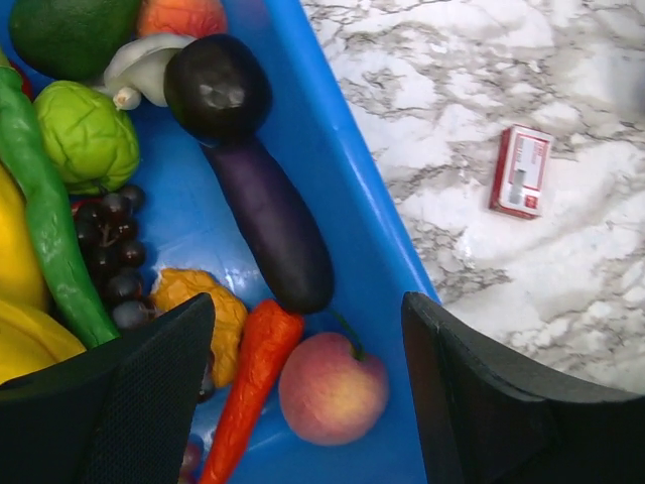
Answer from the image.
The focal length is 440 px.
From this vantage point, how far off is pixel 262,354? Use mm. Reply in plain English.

The z-distance from the camera to pixel 262,354 is 288 mm.

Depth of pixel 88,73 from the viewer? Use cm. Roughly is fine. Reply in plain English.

The depth of pixel 88,73 is 28 cm.

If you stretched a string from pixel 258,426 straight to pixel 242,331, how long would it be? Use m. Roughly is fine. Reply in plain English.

In the real scene, pixel 258,426 and pixel 242,331 are separated by 0.07 m, point to point.

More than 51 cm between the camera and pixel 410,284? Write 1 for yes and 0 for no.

0

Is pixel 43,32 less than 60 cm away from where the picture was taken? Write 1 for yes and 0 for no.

1

